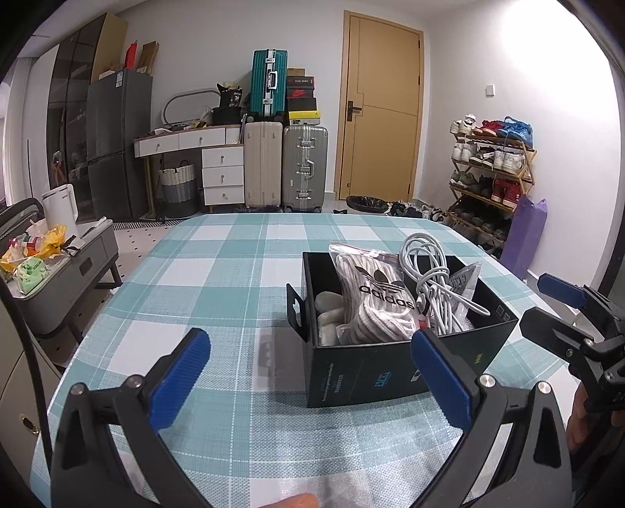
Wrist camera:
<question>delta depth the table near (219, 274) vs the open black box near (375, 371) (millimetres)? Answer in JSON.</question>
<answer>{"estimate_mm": 171}</answer>
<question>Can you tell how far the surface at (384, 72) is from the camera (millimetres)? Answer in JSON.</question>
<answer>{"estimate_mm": 1794}</answer>
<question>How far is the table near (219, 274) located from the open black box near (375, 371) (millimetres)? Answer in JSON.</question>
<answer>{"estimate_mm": 245}</answer>
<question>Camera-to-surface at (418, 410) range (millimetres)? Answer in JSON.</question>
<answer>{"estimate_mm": 150}</answer>
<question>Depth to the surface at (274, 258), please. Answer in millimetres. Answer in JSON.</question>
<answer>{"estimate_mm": 361}</answer>
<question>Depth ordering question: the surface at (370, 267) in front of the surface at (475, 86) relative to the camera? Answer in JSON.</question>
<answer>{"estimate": true}</answer>
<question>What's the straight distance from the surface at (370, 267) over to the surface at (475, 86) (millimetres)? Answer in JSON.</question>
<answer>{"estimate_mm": 2238}</answer>
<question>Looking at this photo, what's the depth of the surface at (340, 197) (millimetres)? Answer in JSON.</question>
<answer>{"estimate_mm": 2424}</answer>
